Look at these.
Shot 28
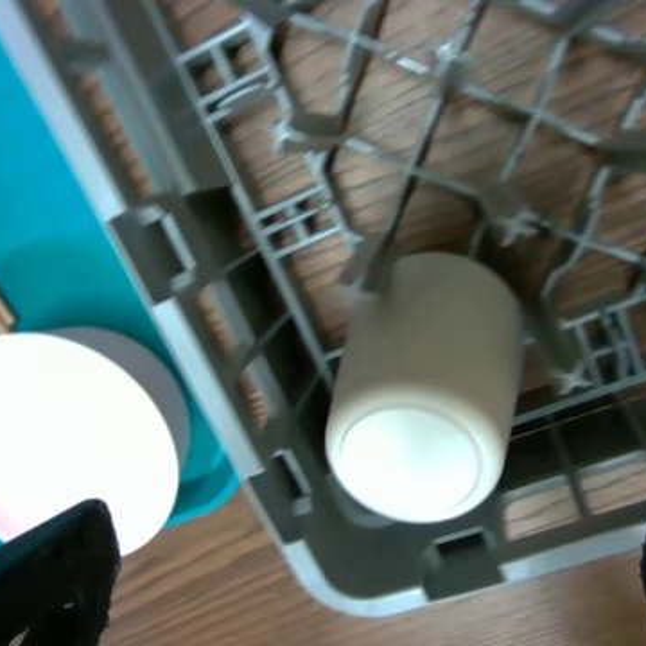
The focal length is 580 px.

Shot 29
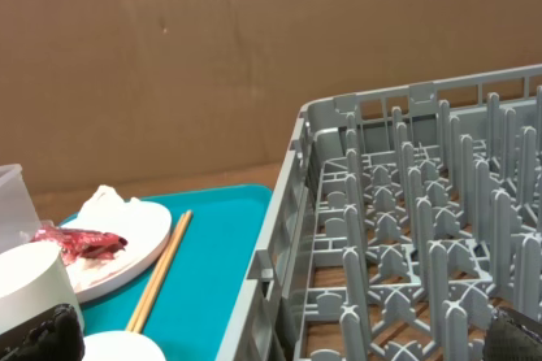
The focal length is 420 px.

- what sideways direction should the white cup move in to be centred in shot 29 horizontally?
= right
